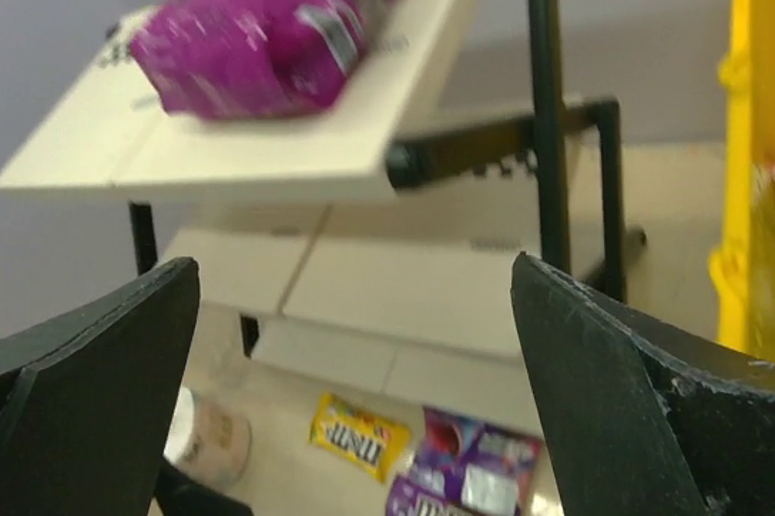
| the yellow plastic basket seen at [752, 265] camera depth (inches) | 13.2 |
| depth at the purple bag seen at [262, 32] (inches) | 10.4 |
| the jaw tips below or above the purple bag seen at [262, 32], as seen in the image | below |
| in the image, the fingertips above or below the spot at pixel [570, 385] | above |
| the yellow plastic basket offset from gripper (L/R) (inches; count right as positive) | 9.5 |
